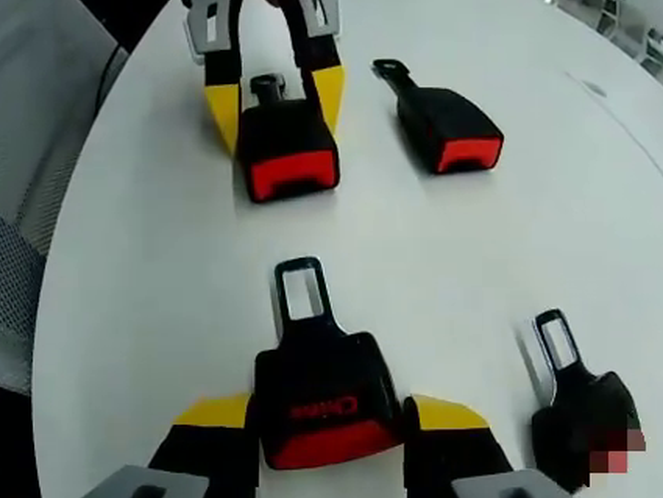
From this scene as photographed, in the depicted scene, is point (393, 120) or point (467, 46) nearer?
point (393, 120)

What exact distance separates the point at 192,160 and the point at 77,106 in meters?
0.217

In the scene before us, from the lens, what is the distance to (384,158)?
20.9cm

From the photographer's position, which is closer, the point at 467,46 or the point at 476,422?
the point at 476,422

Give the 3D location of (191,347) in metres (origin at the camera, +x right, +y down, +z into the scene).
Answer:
(-0.064, 0.045, 0.137)

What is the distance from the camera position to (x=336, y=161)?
6.83 inches

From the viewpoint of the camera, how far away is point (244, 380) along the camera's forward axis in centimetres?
13.0

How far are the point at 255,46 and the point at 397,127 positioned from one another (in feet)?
0.719

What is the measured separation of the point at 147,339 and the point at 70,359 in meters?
0.052

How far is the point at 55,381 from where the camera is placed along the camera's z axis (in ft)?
0.391

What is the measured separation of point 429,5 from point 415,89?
0.411 metres

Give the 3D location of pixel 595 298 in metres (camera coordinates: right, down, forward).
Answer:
(0.162, 0.029, 0.153)

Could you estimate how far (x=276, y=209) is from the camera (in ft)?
0.601

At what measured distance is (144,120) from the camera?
0.241m

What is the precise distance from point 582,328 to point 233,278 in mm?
193

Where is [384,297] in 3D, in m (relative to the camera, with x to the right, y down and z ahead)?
(0.025, 0.023, 0.154)

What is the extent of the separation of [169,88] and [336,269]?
10.31 inches

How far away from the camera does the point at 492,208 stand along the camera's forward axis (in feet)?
0.615

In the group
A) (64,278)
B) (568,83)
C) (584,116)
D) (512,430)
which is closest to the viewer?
(512,430)

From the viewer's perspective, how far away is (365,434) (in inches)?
3.82

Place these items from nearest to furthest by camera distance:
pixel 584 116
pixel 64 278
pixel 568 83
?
pixel 64 278
pixel 584 116
pixel 568 83

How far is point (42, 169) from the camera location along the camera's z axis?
218 millimetres

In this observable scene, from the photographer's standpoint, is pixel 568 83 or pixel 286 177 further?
pixel 568 83
